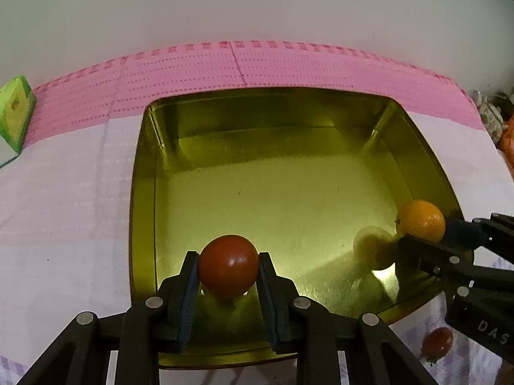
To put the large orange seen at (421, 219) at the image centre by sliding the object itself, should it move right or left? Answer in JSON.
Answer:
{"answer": "left"}
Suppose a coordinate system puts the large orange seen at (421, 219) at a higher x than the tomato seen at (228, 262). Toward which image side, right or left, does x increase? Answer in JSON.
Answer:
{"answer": "right"}
